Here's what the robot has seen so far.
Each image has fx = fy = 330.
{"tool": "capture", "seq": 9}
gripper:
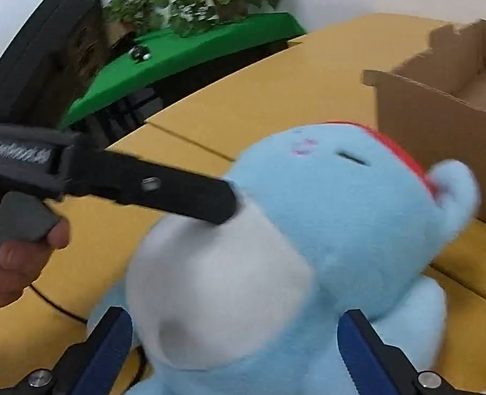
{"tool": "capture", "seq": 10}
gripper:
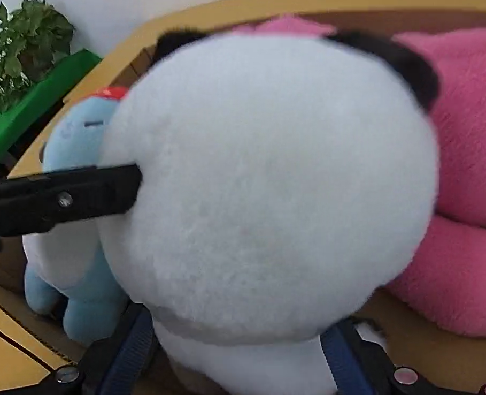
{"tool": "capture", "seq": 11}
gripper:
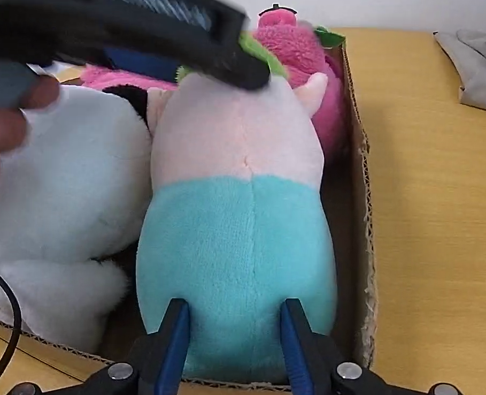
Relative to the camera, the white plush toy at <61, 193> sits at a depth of 16 centimetres.
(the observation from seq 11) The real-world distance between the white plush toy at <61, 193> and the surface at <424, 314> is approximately 23 centimetres.
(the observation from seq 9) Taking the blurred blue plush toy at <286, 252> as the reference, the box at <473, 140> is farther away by 5 centimetres.
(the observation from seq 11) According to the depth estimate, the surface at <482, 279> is 18 centimetres from the camera.
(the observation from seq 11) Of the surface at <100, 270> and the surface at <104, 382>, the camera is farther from the surface at <100, 270>.
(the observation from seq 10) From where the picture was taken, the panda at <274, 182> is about 11 centimetres away.
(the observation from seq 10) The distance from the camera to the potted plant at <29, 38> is 87 centimetres.
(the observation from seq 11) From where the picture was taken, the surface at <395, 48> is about 54 centimetres away.
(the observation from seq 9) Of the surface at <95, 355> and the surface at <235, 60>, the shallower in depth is the surface at <95, 355>.
